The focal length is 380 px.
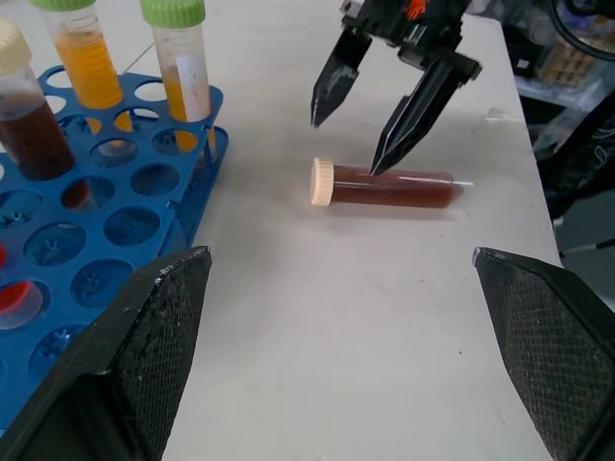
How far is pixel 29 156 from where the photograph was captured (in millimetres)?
199

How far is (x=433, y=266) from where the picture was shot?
0.839 ft

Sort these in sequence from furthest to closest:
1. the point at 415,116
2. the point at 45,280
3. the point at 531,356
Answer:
the point at 415,116 → the point at 45,280 → the point at 531,356

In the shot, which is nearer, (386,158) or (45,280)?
(45,280)

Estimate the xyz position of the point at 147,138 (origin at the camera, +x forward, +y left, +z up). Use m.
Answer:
(0.243, 0.103, 0.060)

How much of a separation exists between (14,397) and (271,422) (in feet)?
0.357

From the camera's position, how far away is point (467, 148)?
13.38 inches

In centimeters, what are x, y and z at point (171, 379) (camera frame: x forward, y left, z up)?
(7.2, 2.6, -2.8)

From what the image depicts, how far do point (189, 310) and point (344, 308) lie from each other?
0.515 ft

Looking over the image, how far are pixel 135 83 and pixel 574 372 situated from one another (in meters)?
0.306

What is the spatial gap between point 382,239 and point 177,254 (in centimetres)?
19.6

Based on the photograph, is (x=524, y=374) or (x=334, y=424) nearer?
(x=524, y=374)

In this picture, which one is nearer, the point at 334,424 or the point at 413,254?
the point at 334,424

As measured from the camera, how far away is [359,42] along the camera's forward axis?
0.867 ft

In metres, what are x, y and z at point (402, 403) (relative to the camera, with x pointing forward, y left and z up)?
(0.197, -0.049, -0.090)

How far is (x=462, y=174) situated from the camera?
0.317m

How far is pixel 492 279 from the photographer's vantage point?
0.092 metres

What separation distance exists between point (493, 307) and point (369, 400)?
126mm

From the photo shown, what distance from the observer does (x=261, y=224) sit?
265 mm

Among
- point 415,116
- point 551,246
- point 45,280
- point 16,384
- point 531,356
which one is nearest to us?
point 531,356

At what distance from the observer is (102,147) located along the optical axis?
0.242m

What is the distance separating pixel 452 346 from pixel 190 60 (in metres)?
0.230

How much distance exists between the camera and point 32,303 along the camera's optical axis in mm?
186
